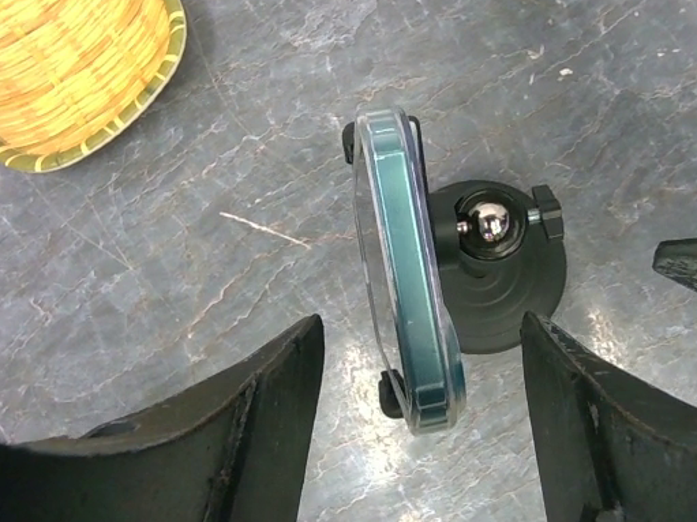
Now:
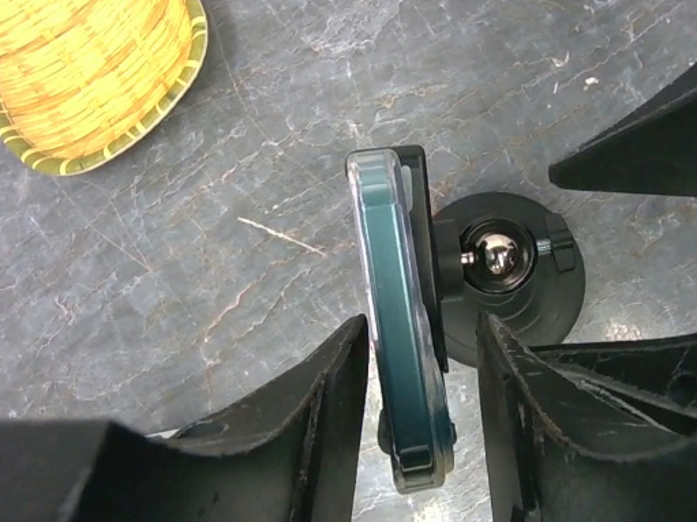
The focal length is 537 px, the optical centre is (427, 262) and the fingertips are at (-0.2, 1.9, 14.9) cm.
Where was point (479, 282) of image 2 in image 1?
[473, 250]
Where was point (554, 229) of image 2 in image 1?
[543, 199]
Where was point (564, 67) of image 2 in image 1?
[539, 59]
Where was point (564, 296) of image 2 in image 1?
[546, 279]
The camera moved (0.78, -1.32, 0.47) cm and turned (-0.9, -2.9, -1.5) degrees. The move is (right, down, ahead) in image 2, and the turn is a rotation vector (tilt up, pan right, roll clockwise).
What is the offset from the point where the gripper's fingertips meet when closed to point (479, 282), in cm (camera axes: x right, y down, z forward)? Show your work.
In image 1: (473, 250)
Lens distortion: small
Without the rotation = (473, 250) rotated by (0.9, 2.9, 1.5) degrees = (501, 243)
Disparity in y = 243 - 282 = -39 px
Pixels from centre = 243 - 262 = -19 px
Depth = (focal length * move down - pixels from centre * move ahead) / disparity = (537 * (-1.32) - (-19) * 0.47) / (-39) = (-708.84 - (-8.93)) / (-39) = -699.91 / (-39) = 17.9 cm
Right of the camera = (x - centre x) * depth / focal length = (479 - 427) * 17.9 / 537 = 1.7 cm
Down from the camera = (y - centre y) * depth / focal length = (282 - 262) * 17.9 / 537 = 0.7 cm
From the fingertips = (right, down, depth) - fingertips = (1.7, 0.7, 17.9) - (-0.2, 1.9, 14.9) = (1.9, -1.2, 3.0) cm
Between the fingers? no
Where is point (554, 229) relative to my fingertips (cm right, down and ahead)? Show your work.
In image 1: (543, 199)
Lens distortion: small
Without the rotation = (543, 199) rotated by (0.9, 2.9, 1.5) degrees = (574, 193)
Disparity in y = 193 - 229 = -36 px
Pixels from centre = 193 - 262 = -69 px
Depth = (focal length * move down - pixels from centre * move ahead) / disparity = (537 * (-1.32) - (-69) * 0.47) / (-36) = (-708.84 - (-32.43)) / (-36) = -676.41 / (-36) = 18.8 cm
Right of the camera = (x - centre x) * depth / focal length = (554 - 427) * 18.8 / 537 = 4.4 cm
Down from the camera = (y - centre y) * depth / focal length = (229 - 262) * 18.8 / 537 = -1.2 cm
From the fingertips = (right, down, depth) - fingertips = (4.4, -1.2, 18.8) - (-0.2, 1.9, 14.9) = (4.6, -3.1, 3.9) cm
Between the fingers? no
